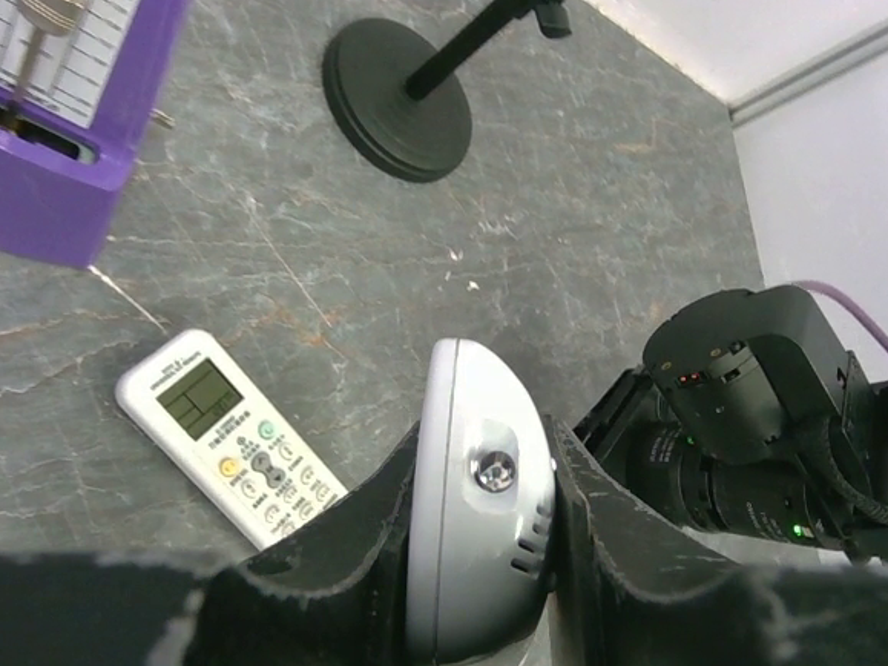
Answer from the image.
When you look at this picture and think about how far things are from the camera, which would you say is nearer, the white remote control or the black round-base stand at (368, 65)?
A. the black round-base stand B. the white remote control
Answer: B.
